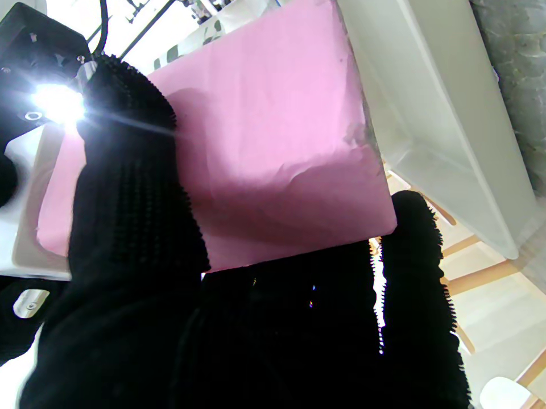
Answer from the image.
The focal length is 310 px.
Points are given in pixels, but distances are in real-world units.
[INFO] the point at column 491, row 33 to the point at column 17, row 371 straight line: 95 centimetres.
[INFO] depth to the point at column 111, row 250: 6 centimetres.
[INFO] farther-by the point at column 499, row 244 vs the point at column 491, row 33: 8 centimetres.
[INFO] deeper of the point at column 17, row 371 and the point at column 100, row 264: The point at column 17, row 371.
